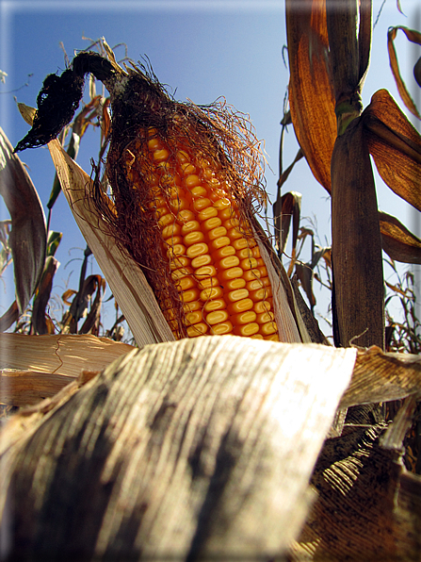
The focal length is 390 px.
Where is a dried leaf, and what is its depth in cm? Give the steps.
Location: (110, 255)
Endpoints: (50, 143), (157, 339)
Apparent span = √((157 - 50)² + (339 - 143)²) = 223 px
Real span ≈ 9.1 cm
Depth = focal length · real span / apparent span = 390 · 9.1 / 223 = 15.9 cm
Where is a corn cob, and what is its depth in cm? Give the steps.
Location: (176, 197)
Endpoints: (89, 53), (267, 338)
Apparent span = √((267 - 89)² + (338 - 53)²) = 336 px
Real span ≈ 13.8 cm
Depth = focal length · real span / apparent span = 390 · 13.8 / 336 = 16.0 cm
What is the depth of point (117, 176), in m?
0.161
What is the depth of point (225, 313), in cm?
15.0
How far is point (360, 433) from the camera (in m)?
0.106
